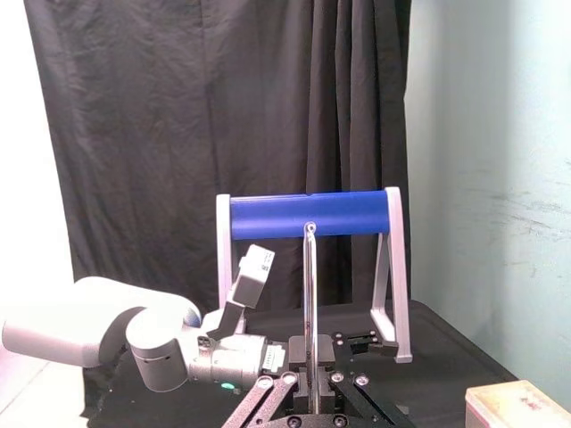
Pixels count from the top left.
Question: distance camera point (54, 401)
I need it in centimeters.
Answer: I'd estimate 152.1 cm.

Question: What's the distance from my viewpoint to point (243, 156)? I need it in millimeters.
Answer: The camera is 1248 mm from point (243, 156).

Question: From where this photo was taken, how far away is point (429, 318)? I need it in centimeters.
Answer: 70.5 cm.

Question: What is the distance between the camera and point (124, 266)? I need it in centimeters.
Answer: Roughly 143.5 cm from the viewpoint.

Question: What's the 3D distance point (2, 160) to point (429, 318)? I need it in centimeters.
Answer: Estimated: 167.8 cm.

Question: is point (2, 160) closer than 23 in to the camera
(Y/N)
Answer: N

